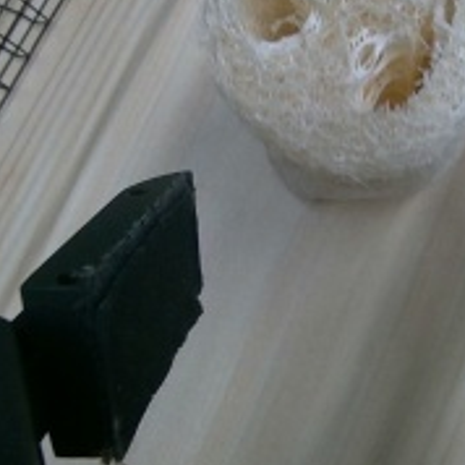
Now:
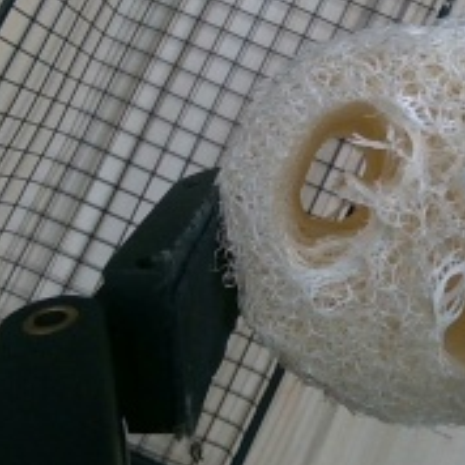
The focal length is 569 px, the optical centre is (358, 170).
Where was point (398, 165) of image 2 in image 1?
moved
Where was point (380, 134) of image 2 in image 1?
moved
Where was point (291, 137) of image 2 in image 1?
moved
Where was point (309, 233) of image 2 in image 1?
moved
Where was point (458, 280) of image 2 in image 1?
moved
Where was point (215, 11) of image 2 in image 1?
out of view
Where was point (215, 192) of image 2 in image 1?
on the gripper
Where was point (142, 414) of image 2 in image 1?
on the gripper
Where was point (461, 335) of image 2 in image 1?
moved
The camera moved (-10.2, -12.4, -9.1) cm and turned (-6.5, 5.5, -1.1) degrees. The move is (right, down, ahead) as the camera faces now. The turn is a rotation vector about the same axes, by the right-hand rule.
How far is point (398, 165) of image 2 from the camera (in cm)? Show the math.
Same point in image 1: it moved, so can't triangulate
Depth by eye ≈ 7.7 cm
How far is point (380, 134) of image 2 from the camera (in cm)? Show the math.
Same point in image 1: it moved, so can't triangulate
Depth by eye ≈ 7.9 cm
